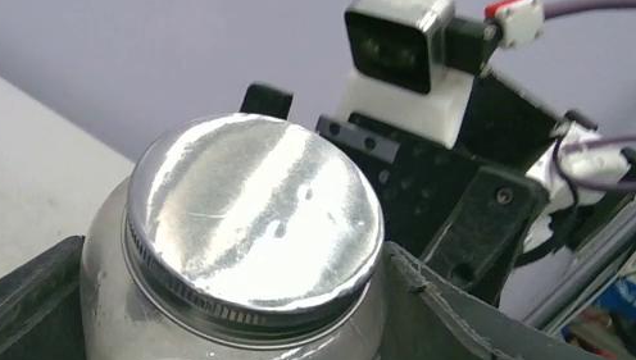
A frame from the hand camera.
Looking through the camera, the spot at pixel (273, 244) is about 4.3 inches away.
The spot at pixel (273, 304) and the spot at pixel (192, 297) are 0.6 inches apart.
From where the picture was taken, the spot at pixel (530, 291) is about 32.5 inches away.
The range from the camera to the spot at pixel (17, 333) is 3.5 inches.
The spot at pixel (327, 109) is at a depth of 31.5 inches.
